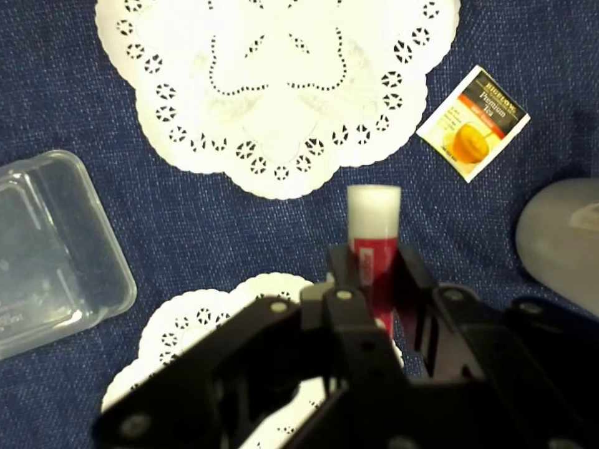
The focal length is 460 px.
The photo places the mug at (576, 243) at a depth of 28.1 cm.
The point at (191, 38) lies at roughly 32.6 cm from the camera.
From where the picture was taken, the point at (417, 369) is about 37.2 cm away.
